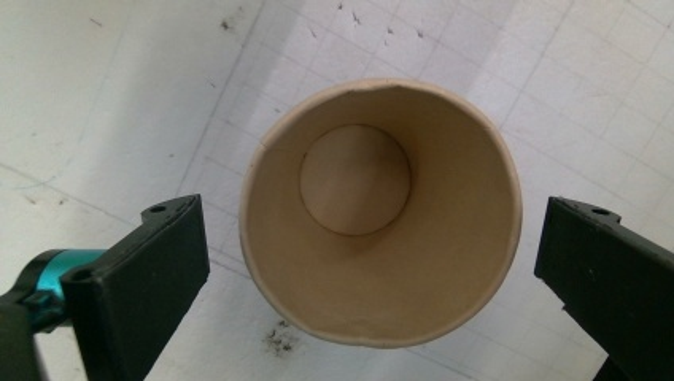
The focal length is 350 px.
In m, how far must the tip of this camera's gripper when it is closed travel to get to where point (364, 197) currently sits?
0.052

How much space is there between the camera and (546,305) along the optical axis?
18.1cm

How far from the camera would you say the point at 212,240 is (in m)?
0.166

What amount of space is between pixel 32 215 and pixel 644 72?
0.978 ft

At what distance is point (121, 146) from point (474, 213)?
15.3 cm

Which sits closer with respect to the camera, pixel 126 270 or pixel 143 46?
pixel 126 270

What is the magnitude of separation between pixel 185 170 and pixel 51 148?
2.37 inches

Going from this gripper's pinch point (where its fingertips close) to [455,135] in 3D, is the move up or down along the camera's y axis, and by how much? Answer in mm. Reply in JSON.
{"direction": "up", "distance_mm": 24}

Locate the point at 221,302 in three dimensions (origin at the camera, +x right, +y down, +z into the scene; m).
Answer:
(-0.057, 0.055, 0.171)

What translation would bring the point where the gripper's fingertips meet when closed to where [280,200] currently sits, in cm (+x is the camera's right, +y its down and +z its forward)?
(-3.0, -0.4, 1.4)

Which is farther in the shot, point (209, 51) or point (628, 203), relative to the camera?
point (628, 203)

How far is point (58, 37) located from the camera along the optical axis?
0.489 feet

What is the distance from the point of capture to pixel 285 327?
17.4cm

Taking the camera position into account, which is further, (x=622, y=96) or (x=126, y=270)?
(x=622, y=96)

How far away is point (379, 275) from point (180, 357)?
0.119 meters

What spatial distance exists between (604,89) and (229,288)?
0.206 meters

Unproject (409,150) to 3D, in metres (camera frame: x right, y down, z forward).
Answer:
(0.033, -0.018, 0.157)

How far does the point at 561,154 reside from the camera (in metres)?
0.169

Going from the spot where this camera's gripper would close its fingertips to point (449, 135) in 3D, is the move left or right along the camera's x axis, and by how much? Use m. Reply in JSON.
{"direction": "right", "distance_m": 0.025}

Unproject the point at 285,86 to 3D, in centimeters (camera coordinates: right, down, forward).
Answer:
(-2.4, -4.8, 15.7)

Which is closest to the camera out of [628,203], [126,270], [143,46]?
[126,270]

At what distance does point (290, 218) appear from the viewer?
13.6 cm

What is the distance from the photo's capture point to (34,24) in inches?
5.83

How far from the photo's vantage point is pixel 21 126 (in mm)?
154

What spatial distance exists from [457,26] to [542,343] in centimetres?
16.9

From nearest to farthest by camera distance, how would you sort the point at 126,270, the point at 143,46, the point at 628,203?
the point at 126,270
the point at 143,46
the point at 628,203

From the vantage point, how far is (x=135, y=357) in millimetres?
66
